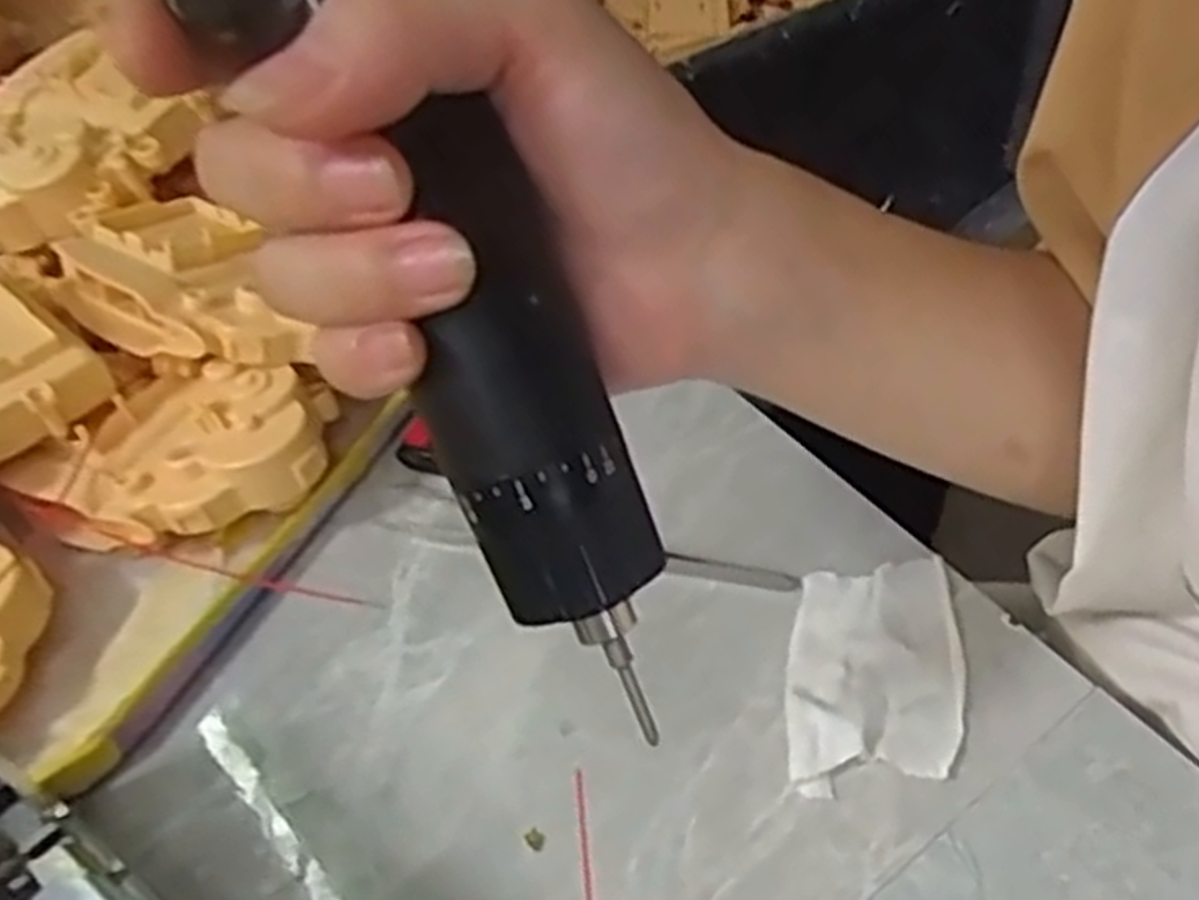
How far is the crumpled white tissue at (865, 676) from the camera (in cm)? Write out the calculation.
Opposite edges: (828, 572), (828, 798)
Physical size ≈ 6.6 cm
Apparent size = 798 − 572 = 226 px
Focal length ≈ 1150 px
Depth = focal length × physical size ÷ apparent size = 1150 × 6.6 ÷ 226 = 33.6 cm
